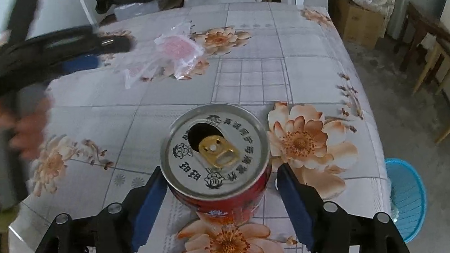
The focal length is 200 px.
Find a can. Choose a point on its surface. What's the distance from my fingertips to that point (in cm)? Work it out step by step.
Where the fingertips would meet: pixel (222, 174), depth ≈ 12.9 cm
Can: pixel (215, 151), depth ≈ 9.8 cm
Ahead = object depth - fingertip depth = 9.8 - 12.9 = -3.1 cm
Right of the fingertips ≈ -0.4 cm
Down from the fingertips ≈ -2.0 cm
Distance = √(ahead² + right² + down²) = √((-3.1)² + (-0.4)² + (-2.0)²) = 3.7 cm
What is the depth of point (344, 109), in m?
0.207
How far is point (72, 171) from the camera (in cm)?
20.2
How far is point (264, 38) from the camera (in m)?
0.322
